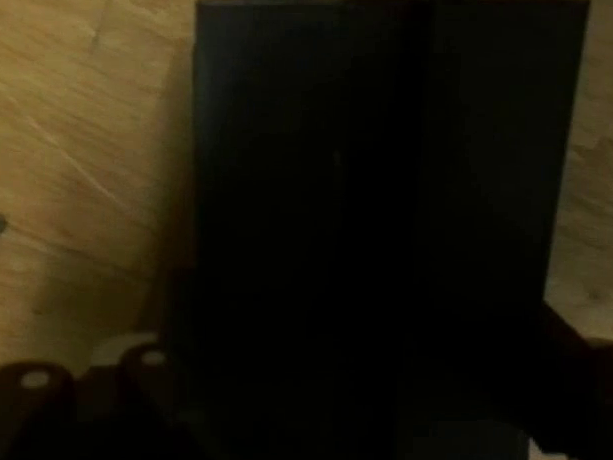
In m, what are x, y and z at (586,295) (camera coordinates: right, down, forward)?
(0.068, 0.016, 0.192)

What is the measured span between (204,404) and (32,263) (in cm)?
9.0

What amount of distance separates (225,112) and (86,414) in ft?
0.18

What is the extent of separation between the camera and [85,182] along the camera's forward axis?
0.17 m

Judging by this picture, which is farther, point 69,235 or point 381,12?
point 69,235

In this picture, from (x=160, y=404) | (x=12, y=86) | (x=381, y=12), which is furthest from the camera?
(x=12, y=86)

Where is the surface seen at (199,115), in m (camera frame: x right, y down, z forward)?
(-0.019, -0.020, 0.129)

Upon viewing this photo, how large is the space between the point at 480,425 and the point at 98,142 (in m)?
0.10

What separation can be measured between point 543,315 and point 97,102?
4.06 inches

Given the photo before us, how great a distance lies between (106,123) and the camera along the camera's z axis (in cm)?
16.2

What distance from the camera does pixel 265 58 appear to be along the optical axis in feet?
0.41

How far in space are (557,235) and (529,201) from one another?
0.05m

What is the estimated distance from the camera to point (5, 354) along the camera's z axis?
178 millimetres

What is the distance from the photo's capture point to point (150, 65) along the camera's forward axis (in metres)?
0.16

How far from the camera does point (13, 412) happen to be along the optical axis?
10.1 cm

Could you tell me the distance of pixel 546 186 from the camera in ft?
0.45

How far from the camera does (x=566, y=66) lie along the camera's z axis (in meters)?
0.13

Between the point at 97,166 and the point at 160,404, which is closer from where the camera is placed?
the point at 160,404

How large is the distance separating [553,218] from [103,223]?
0.319 feet

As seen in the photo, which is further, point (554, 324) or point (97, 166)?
point (97, 166)

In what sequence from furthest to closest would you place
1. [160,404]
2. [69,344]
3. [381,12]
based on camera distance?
1. [69,344]
2. [381,12]
3. [160,404]

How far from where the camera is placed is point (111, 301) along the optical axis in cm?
17.7

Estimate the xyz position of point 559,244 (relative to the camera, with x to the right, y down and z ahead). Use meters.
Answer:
(0.060, 0.003, 0.187)
